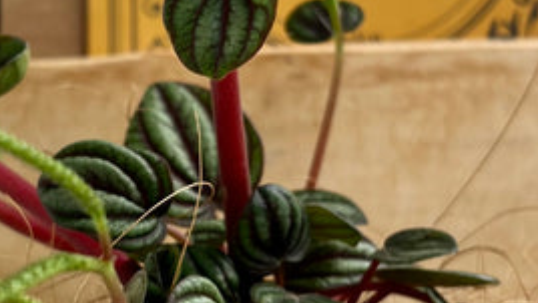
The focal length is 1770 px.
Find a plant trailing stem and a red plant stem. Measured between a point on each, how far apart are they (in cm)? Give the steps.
Plant trailing stem: at (231, 147), depth ≈ 36.8 cm
Red plant stem: at (15, 213), depth ≈ 37.7 cm
Difference across the image ≈ 4.8 cm
Depth difference = 37.7 - 36.8 = 0.9 cm
Distance = sqrt(difference across the image^2 + depth difference^2) = sqrt(4.8^2 + 0.9^2) = 4.9 cm
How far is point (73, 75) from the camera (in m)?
0.498
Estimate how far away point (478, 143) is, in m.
0.509
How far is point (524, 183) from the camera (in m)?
0.512
